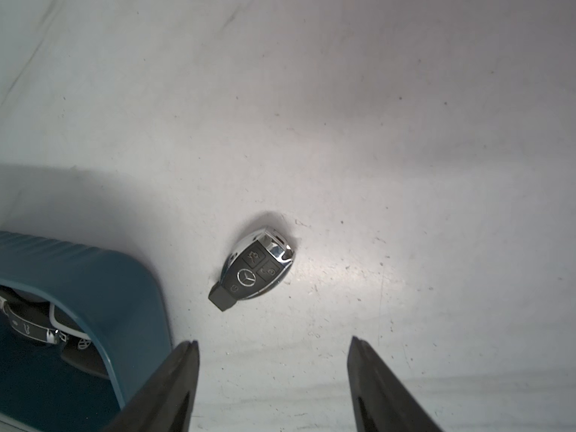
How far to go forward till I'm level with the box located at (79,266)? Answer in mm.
77
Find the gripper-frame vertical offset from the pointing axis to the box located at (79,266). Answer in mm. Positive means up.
-22
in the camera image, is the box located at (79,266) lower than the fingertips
no
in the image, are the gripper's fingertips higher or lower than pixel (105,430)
higher
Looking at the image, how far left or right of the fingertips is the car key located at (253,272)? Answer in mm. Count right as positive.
-14
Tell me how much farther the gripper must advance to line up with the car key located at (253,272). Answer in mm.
67
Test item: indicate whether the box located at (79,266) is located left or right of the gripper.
left
